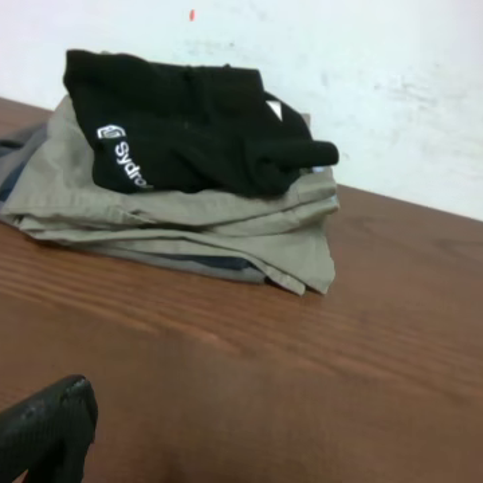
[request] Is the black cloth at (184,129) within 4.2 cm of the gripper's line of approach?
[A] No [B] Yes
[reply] A
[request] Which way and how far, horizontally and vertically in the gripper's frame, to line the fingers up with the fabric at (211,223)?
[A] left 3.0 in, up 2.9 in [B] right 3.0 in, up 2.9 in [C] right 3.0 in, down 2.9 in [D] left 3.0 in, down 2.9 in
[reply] D
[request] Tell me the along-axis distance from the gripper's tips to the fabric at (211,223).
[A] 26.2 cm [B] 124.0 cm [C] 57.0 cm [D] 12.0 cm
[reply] A
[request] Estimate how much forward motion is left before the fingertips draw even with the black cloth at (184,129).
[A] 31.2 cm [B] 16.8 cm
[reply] A
